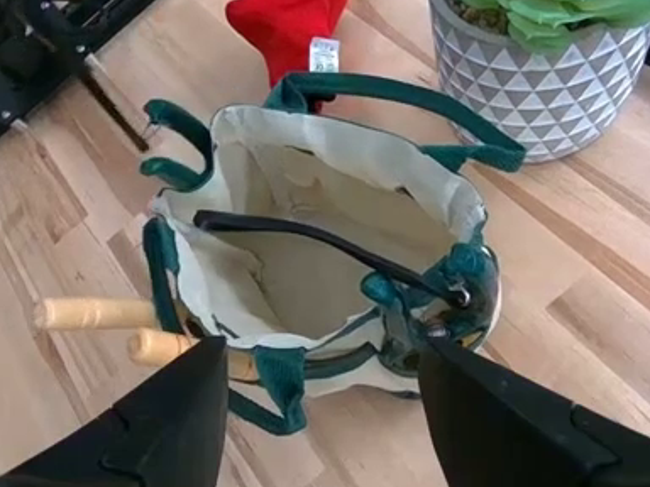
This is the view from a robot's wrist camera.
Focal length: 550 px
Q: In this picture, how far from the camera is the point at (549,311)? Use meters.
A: 0.371 meters
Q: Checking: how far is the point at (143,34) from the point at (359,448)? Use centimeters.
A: 48.2 centimeters
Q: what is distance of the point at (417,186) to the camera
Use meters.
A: 0.287 meters
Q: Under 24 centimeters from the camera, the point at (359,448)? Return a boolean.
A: false
